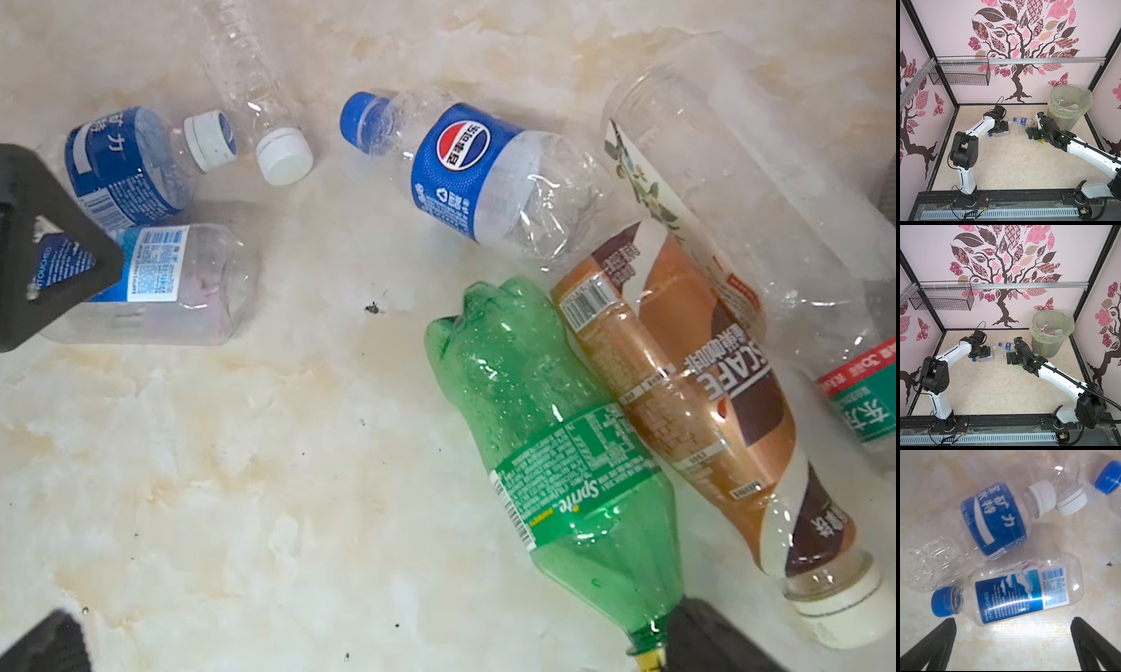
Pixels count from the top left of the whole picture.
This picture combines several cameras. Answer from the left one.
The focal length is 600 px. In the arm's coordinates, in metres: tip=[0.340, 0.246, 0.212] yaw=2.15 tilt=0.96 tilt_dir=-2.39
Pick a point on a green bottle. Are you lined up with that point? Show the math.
Green bottle: at (561, 436)
Going straight down, the gripper lands at: (471, 627)
Error right in the image ~ 0.044 m
Error up in the image ~ 0.061 m
Image right, in the arm's axes = (cos(yaw), sin(yaw)) = (cos(2.15), sin(2.15)) = (-0.547, 0.837)
Image up, in the arm's axes = (-sin(yaw), cos(yaw)) = (-0.837, -0.547)
Move = error right * image right + error up * image up = 0.044 * (-0.547, 0.837) + 0.061 * (-0.837, -0.547) = (-0.075, 0.003) m
Target = tip + move = (0.340, 0.246) + (-0.075, 0.003) = (0.265, 0.249) m
Distance to move = sqrt((-0.075)**2 + 0.003**2) = 0.075 m
Lined up (within 0.02 m)? 0.075 >= 0.02, so no
